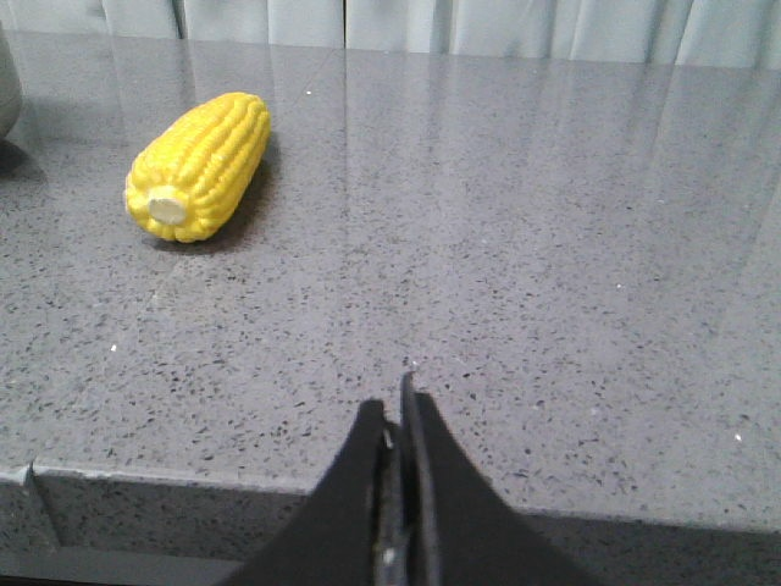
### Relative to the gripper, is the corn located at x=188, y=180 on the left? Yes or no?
Yes

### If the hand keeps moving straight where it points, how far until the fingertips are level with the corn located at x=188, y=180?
Around 177 mm forward.

